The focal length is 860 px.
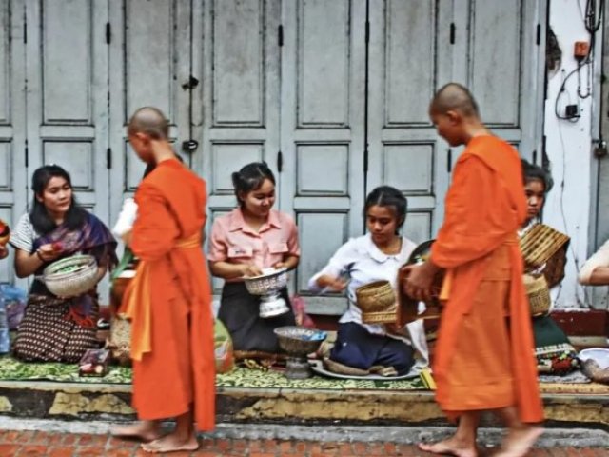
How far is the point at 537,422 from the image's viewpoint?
413 cm

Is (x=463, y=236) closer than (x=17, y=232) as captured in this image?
Yes

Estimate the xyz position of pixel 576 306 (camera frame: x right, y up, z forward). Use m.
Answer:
(1.98, -0.57, 6.26)

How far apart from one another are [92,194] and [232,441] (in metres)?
2.61

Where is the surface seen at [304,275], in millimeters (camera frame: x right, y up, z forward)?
(-4, -352, 6410)

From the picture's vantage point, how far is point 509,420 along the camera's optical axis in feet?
13.6

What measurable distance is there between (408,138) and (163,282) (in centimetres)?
268

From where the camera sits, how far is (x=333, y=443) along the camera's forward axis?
15.2 ft

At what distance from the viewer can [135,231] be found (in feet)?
13.5

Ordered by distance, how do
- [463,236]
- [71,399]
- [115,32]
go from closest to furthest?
[463,236] < [71,399] < [115,32]

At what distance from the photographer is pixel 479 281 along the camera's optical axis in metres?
4.00

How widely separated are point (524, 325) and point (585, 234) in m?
2.33

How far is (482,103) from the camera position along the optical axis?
6.25 meters

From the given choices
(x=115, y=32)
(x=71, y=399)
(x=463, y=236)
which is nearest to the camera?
(x=463, y=236)

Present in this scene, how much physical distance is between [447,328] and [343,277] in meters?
1.39

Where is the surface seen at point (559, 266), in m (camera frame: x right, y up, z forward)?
(1.58, -0.23, 5.32)

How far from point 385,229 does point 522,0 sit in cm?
220

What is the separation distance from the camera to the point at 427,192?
631 cm

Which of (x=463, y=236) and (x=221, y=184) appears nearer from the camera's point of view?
(x=463, y=236)

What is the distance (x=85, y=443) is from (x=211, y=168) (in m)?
2.46

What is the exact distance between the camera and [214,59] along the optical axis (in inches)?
249

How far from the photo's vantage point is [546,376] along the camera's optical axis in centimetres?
516

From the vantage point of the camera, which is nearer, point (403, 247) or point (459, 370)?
point (459, 370)
